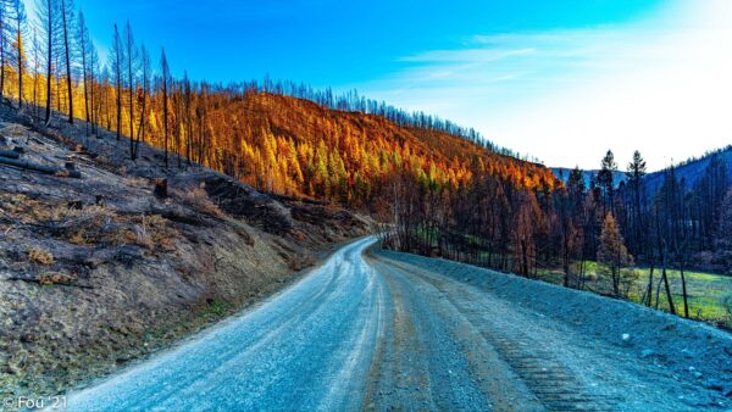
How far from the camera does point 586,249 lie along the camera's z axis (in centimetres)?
6794

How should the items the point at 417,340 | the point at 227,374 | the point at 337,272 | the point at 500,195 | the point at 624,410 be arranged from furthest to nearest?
the point at 500,195 > the point at 337,272 > the point at 417,340 > the point at 227,374 > the point at 624,410

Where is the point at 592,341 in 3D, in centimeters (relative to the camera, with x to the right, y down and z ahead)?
(496, 298, 786)

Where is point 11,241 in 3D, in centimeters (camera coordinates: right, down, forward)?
(-904, 92, 915)

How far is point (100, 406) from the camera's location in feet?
16.8

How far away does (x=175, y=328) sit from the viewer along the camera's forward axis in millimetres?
9281

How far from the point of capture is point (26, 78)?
6675 cm

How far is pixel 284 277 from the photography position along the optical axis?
20719 mm

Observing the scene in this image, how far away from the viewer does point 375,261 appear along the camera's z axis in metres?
30.3

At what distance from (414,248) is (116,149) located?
36.7m

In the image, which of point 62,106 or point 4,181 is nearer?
point 4,181

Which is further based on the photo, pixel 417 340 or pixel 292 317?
pixel 292 317

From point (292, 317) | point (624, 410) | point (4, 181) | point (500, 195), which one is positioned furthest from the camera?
point (500, 195)

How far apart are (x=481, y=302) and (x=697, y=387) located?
23.1ft

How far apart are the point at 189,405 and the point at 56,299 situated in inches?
203

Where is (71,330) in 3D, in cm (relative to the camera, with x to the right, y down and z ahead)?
(-600, 255, 730)

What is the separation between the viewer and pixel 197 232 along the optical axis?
17.0 metres

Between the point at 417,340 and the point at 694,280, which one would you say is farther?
the point at 694,280

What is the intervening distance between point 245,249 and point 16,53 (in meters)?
48.0

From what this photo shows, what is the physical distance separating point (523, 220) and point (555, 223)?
68.3ft

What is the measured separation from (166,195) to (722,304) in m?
43.4

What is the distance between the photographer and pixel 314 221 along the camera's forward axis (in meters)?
53.0

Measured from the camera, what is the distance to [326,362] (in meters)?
6.75
